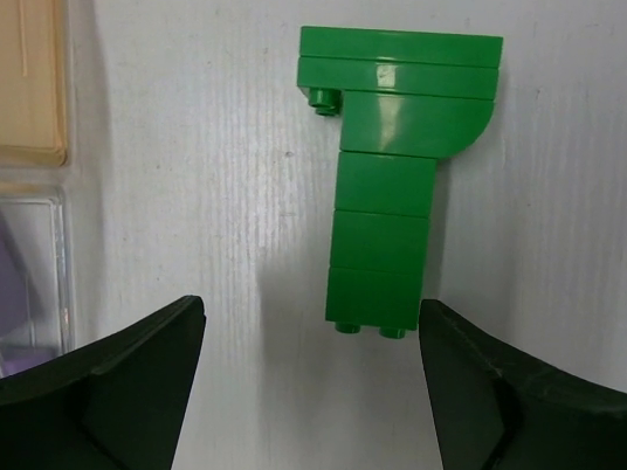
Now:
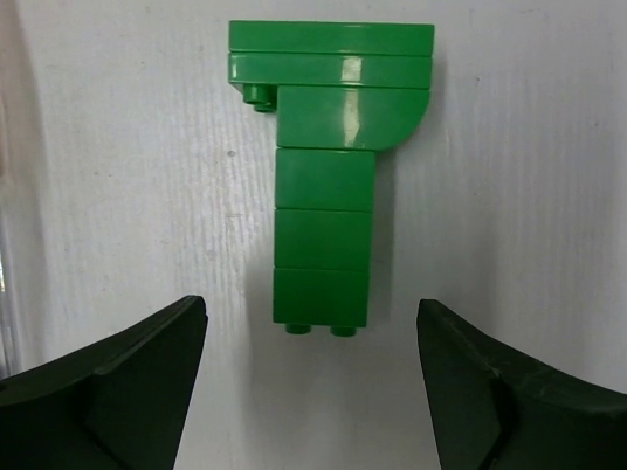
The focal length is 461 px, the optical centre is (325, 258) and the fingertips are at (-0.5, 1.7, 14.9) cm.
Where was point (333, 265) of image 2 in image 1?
[387, 267]
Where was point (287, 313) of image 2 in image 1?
[338, 313]
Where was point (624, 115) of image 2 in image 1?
out of view
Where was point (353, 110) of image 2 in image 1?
[416, 117]
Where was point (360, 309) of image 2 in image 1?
[411, 312]
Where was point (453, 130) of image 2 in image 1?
[510, 140]
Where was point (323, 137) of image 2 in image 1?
[385, 142]
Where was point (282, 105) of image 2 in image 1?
[347, 110]
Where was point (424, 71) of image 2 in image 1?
[489, 82]
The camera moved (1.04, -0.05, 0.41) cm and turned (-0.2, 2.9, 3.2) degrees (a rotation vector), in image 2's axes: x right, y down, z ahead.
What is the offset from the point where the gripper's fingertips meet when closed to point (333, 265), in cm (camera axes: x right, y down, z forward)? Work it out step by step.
In image 1: (387, 267)
Lens distortion: small
With the camera's turn undone = (387, 267) rotated by (0.2, -2.9, -3.2) degrees = (364, 263)
Shift in x = 364 - 333 = 31 px
Pixels from centre = 364 - 325 = 39 px
Depth = (focal length * move right - pixels from centre * move ahead) / shift = (461 * 1.04 - 39 * 0.41) / 31 = (479.44 - 15.99) / 31 = 463.45 / 31 = 14.9 cm
Right of the camera = (x - centre x) * depth / focal length = (333 - 325) * 14.9 / 461 = 0.3 cm
Down from the camera = (y - centre y) * depth / focal length = (265 - 258) * 14.9 / 461 = 0.2 cm
Offset = (right, down, depth) - fingertips = (0.3, 0.2, 14.9) - (-0.5, 1.7, 14.9) = (0.8, -1.5, 0.0) cm
Between the fingers? maybe
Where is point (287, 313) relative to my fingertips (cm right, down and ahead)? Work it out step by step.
In image 1: (338, 313)
Lens distortion: small
With the camera's turn undone = (338, 313) rotated by (0.2, -2.9, -3.2) degrees = (318, 311)
Shift in x = 318 - 287 = 31 px
Pixels from centre = 318 - 325 = -7 px
Depth = (focal length * move right - pixels from centre * move ahead) / shift = (461 * 1.04 - (-7) * 0.41) / 31 = (479.44 - (-2.87)) / 31 = 482.31 / 31 = 15.6 cm
Right of the camera = (x - centre x) * depth / focal length = (287 - 325) * 15.6 / 461 = -1.3 cm
Down from the camera = (y - centre y) * depth / focal length = (313 - 258) * 15.6 / 461 = 1.9 cm
Offset = (right, down, depth) - fingertips = (-1.3, 1.9, 15.6) - (-0.5, 1.7, 14.9) = (-0.8, 0.2, 0.7) cm
Between the fingers? yes
